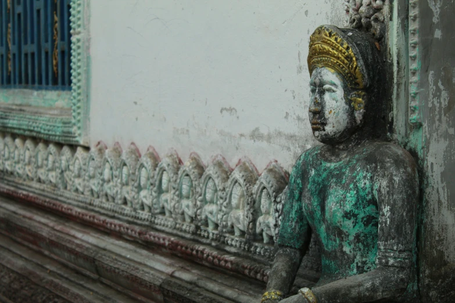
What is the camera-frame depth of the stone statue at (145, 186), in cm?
391.2
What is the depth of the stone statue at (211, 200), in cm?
334.8
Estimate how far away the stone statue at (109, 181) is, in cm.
424.2
